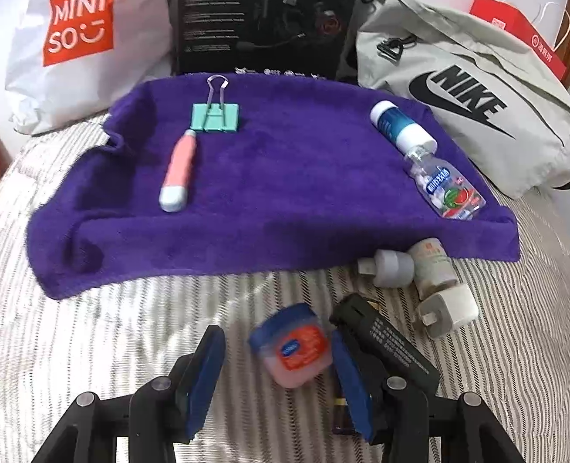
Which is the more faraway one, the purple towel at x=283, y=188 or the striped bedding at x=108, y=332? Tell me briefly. The more distant is the purple towel.
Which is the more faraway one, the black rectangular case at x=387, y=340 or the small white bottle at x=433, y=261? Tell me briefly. The more distant is the small white bottle.
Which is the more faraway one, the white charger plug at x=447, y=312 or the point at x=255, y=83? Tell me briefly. The more distant is the point at x=255, y=83.
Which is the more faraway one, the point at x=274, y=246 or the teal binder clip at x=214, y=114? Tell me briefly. The more distant is the teal binder clip at x=214, y=114.
